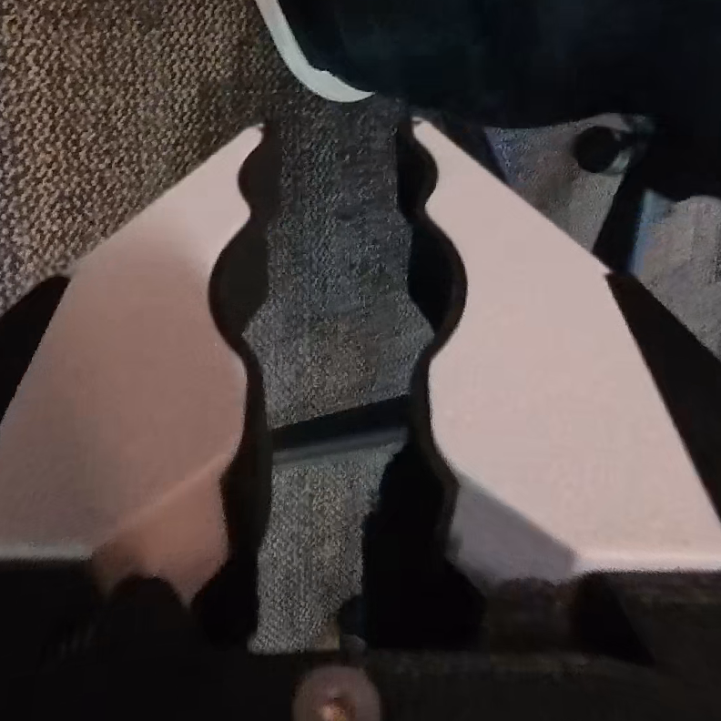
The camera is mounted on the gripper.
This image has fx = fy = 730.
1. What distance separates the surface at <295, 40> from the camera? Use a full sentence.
The z-distance from the camera to the surface at <295, 40> is 55.2 centimetres.
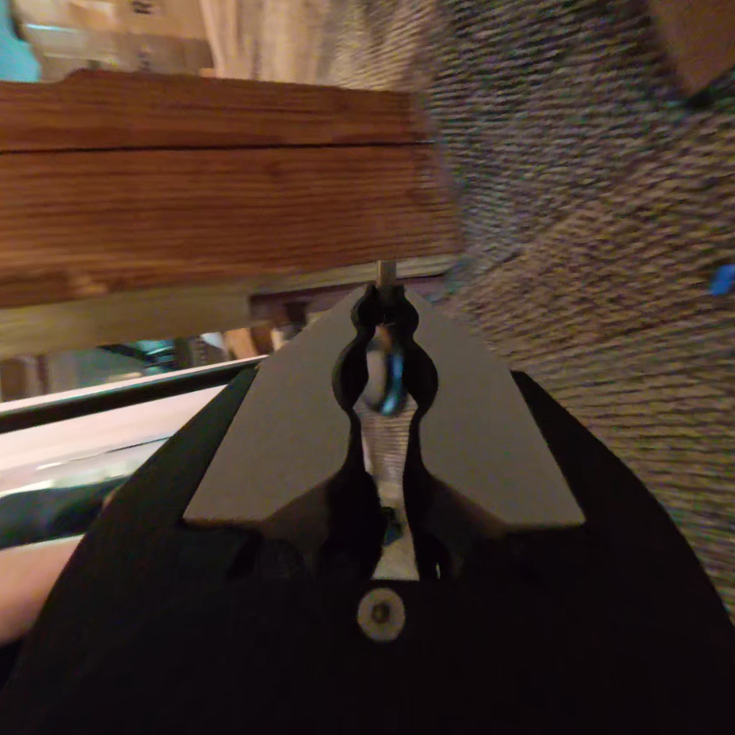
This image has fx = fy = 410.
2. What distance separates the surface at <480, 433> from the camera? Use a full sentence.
The z-distance from the camera to the surface at <480, 433> is 8.0 centimetres.
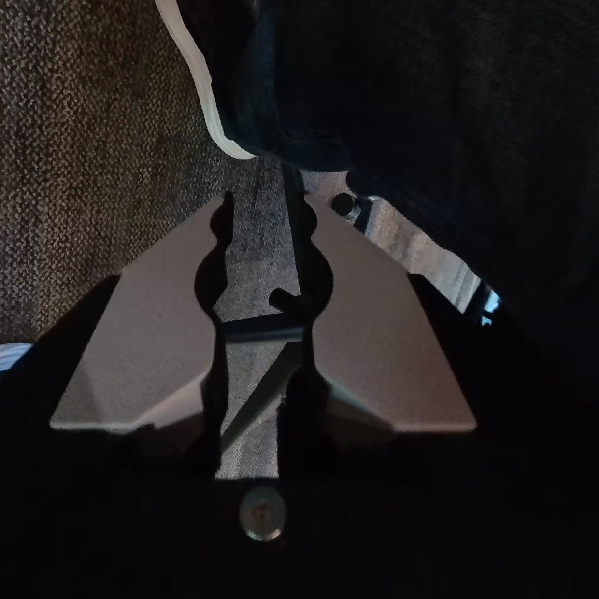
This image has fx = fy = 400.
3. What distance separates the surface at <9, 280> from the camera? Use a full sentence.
The z-distance from the camera to the surface at <9, 280> is 45.0 centimetres.
